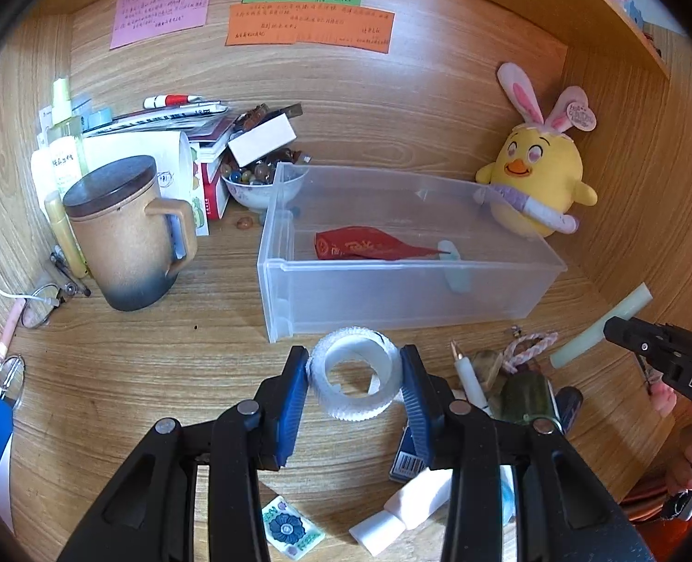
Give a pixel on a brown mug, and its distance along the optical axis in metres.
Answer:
(123, 242), 0.162 metres

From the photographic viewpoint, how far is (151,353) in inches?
7.16

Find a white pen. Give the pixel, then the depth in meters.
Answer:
[469,376], 0.171 meters

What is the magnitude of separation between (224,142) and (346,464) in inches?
12.76

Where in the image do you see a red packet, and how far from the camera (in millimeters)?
(365, 249), 226 millimeters

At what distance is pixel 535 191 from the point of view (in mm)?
302

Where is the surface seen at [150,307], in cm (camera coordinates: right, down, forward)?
(-17.7, 2.4, 21.3)

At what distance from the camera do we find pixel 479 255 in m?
0.322

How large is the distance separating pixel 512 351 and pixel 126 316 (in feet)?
1.140

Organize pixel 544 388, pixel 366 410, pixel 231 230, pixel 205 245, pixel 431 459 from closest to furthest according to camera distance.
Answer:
1. pixel 431 459
2. pixel 366 410
3. pixel 544 388
4. pixel 205 245
5. pixel 231 230

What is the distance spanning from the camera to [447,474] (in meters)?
0.132

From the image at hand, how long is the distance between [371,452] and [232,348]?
125 mm

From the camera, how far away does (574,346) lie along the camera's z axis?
0.179 meters

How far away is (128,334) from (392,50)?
438mm

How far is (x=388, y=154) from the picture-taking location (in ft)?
1.284

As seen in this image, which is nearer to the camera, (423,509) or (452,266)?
(423,509)

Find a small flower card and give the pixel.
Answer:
[290,529]

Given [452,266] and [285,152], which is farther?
[285,152]

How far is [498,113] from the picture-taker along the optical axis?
1.160 ft

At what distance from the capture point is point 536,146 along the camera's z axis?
0.960ft

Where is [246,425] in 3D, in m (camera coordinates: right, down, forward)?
(-0.027, 0.039, 0.067)

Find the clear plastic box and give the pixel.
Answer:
[402,298]

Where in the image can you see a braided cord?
[531, 346]
